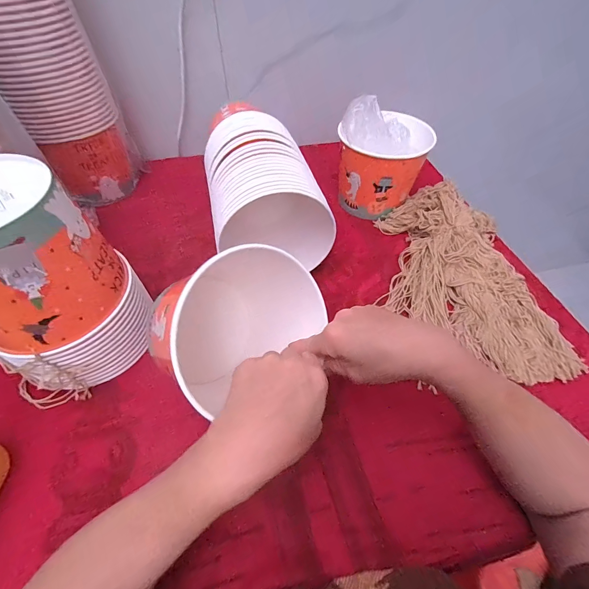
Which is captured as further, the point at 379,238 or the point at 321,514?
the point at 379,238

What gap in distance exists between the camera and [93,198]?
597 millimetres

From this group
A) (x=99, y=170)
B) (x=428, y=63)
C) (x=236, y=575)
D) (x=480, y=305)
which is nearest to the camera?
(x=236, y=575)

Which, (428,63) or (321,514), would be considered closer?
(321,514)

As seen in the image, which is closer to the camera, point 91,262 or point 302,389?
point 302,389

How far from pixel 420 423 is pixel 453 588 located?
0.14 metres

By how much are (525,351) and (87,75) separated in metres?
0.75

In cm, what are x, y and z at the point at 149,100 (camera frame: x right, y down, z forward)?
(-30.5, -41.0, 65.1)

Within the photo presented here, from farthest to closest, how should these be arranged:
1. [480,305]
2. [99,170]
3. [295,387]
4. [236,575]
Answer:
1. [99,170]
2. [480,305]
3. [236,575]
4. [295,387]

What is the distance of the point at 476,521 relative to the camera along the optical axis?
30.6 centimetres

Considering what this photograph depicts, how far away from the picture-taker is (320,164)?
2.304ft

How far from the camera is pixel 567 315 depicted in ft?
1.46

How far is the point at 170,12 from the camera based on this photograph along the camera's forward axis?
0.55m

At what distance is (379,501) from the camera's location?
0.32 m

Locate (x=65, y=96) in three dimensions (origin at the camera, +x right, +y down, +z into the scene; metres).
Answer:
(-0.348, -0.299, 0.468)

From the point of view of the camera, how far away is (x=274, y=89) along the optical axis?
722 mm

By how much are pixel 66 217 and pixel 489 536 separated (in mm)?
505

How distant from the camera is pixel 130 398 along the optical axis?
1.196ft

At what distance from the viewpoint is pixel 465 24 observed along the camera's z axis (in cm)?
67.6

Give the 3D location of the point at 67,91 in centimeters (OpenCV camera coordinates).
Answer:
(-34.3, -30.7, 46.6)

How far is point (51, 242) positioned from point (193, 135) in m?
0.54

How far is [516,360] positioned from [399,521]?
0.25 meters

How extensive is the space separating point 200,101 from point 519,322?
0.73m
